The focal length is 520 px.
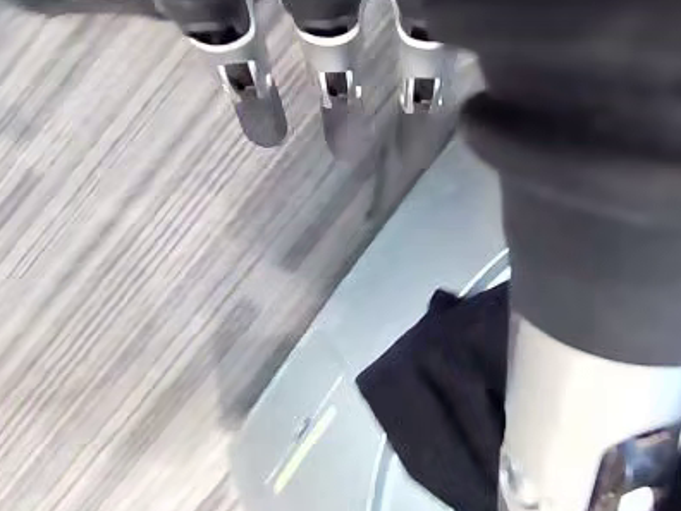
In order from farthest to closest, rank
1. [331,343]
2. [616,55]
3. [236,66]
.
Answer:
[331,343] → [236,66] → [616,55]

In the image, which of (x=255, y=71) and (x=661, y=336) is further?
(x=255, y=71)

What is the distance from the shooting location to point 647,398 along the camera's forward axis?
0.058 metres

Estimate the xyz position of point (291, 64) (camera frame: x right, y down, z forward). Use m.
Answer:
(-0.041, -0.165, 0.460)

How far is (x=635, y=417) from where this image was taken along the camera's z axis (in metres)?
0.060

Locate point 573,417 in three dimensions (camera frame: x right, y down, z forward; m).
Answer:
(0.030, 0.021, 0.064)

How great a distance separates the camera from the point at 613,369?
0.057 metres

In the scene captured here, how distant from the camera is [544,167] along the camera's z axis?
0.049 meters

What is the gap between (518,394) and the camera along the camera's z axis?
0.071 metres

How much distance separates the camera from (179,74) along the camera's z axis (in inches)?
17.21

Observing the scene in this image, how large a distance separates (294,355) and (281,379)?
1.05 inches

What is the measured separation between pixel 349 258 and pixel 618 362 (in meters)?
0.475

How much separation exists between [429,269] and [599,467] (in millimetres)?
374

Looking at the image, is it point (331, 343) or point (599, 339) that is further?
point (331, 343)

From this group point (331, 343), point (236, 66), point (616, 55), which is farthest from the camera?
point (331, 343)

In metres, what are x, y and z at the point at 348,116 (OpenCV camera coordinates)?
(0.003, -0.049, 0.185)

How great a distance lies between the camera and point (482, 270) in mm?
381

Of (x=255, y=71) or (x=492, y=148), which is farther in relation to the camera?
(x=255, y=71)

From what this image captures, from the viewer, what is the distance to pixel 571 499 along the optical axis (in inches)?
2.82

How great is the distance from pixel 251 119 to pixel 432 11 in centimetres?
11.9

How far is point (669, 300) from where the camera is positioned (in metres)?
0.050

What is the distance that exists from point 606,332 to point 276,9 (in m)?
0.449

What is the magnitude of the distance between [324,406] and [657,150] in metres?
0.426
